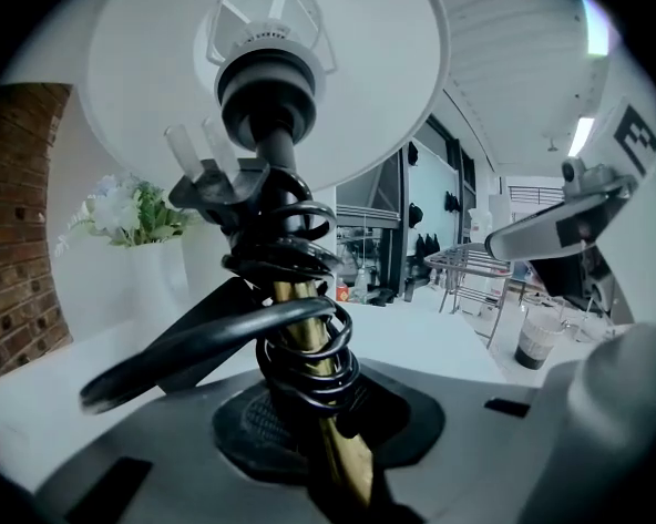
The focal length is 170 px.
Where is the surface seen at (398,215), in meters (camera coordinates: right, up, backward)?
(0.602, 0.403, -1.365)

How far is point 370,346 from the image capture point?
0.287m

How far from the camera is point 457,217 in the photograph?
222.2 centimetres

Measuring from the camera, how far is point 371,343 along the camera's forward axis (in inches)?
11.57

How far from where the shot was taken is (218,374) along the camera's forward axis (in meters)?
0.192

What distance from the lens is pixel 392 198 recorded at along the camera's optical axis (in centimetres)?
139.1

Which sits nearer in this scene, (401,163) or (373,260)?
(401,163)

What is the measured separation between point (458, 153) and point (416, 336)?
315.8cm

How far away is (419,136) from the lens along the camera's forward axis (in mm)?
1605

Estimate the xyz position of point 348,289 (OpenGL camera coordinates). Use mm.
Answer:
(152, -204, -1217)

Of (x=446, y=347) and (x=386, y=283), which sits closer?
(x=446, y=347)

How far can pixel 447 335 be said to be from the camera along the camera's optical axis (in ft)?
1.009

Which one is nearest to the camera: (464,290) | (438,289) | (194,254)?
(194,254)

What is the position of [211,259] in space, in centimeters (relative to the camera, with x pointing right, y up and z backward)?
(-17.9, 0.5, -22.5)

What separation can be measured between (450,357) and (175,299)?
46.7cm

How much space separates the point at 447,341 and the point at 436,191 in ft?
7.055

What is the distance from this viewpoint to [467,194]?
7.383 ft

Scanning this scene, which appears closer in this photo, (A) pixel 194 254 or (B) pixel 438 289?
(A) pixel 194 254

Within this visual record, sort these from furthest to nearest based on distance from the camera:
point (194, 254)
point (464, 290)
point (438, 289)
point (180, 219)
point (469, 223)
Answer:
point (469, 223) → point (438, 289) → point (464, 290) → point (194, 254) → point (180, 219)

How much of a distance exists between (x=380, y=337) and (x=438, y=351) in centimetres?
11.6

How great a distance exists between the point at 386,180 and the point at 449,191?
1.376 meters

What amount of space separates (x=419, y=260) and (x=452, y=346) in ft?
5.542

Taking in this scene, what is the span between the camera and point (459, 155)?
202.9cm
